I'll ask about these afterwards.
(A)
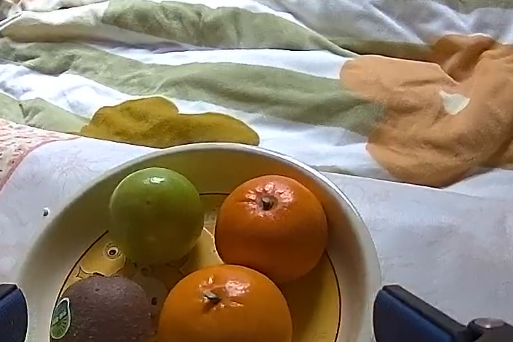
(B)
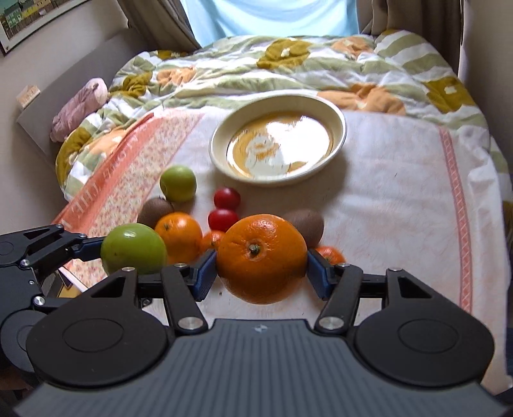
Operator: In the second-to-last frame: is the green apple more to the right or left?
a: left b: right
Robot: a
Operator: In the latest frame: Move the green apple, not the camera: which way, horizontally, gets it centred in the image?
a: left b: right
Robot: b
